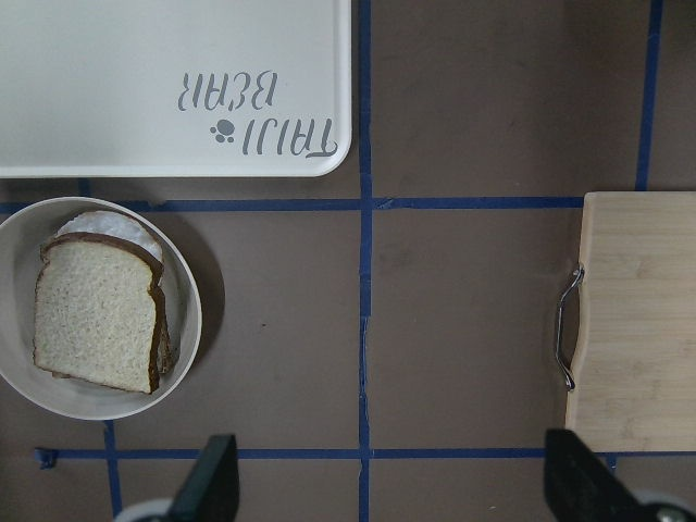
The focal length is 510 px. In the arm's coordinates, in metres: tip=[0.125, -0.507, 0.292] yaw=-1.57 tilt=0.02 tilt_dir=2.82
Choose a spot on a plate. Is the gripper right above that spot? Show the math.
Plate: at (25, 231)
Spot straight below the gripper: (366, 283)
Gap right in the picture ≈ -0.291 m
Gap up in the picture ≈ 0.055 m
Picture right, in the arm's axes = (cos(yaw), sin(yaw)) = (cos(-1.57), sin(-1.57)) = (0.001, -1.000)
Picture up, in the arm's axes = (-sin(yaw), cos(yaw)) = (1.000, 0.001)
Move = gap right * picture right + gap up * picture up = -0.291 * (0.001, -1.000) + 0.055 * (1.000, 0.001) = (0.055, 0.291) m
Target = tip + move = (0.125, -0.507) + (0.055, 0.291) = (0.180, -0.216) m
Distance to move = sqrt(0.055^2 + 0.291^2) = 0.296 m
Lined up (within 0.02 m)? 0.296 >= 0.02, so no
